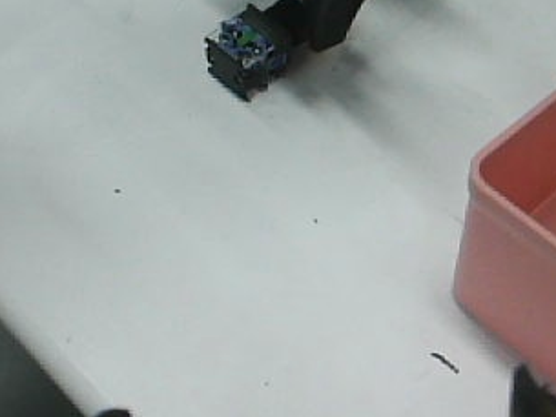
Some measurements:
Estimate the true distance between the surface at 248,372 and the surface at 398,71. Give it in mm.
218
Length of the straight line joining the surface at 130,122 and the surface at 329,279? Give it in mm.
150
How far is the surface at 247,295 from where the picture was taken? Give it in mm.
456
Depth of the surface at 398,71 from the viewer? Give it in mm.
548
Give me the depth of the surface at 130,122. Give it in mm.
517
